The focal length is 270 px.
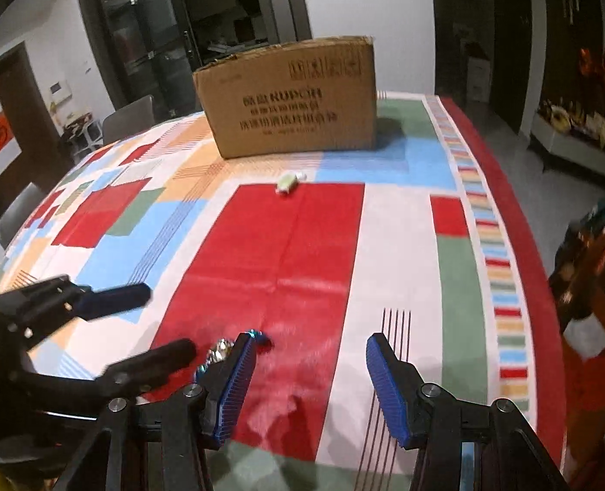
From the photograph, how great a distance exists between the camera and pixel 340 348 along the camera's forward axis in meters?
0.17

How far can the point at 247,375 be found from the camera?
0.325ft

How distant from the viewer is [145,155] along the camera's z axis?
53.8 cm

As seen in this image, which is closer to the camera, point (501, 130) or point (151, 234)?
point (151, 234)

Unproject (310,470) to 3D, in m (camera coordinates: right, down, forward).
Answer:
(0.004, 0.133, 0.117)

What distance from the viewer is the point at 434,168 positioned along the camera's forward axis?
0.960 feet

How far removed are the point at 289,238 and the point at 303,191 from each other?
0.07 metres

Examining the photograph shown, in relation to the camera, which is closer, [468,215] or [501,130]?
[468,215]

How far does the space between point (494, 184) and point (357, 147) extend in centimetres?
18.3

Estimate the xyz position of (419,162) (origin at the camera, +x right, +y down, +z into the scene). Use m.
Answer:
(0.147, -0.108, 0.306)

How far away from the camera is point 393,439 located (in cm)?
12.2

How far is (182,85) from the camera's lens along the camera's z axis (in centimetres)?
144.6

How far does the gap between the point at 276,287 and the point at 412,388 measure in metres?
0.15

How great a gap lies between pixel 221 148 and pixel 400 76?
1.16m

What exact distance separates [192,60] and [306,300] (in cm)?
175.6

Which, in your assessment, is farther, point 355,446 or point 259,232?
point 259,232

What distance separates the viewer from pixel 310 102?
0.972ft

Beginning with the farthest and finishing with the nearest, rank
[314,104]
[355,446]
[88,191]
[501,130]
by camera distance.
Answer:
[501,130], [88,191], [314,104], [355,446]

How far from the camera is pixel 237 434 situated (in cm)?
13.9

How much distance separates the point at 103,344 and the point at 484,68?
3729 mm

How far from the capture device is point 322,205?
0.899ft

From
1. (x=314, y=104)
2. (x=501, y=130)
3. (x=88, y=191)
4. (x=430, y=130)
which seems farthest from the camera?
(x=501, y=130)

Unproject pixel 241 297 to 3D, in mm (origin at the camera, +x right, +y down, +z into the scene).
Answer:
(-51, 42, 214)
